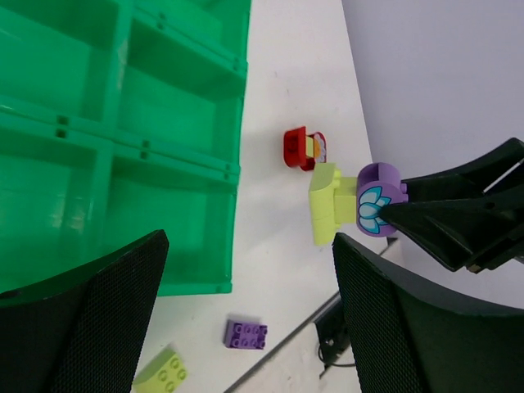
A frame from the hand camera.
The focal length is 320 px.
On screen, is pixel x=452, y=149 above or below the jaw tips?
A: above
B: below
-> A
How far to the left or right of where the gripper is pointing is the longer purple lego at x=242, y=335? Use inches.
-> Left by 0.7 inches.
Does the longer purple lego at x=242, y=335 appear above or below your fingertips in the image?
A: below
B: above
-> A
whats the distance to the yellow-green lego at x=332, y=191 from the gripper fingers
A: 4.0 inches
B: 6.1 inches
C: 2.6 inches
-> B
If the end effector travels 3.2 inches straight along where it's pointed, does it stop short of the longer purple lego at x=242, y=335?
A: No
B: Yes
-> A
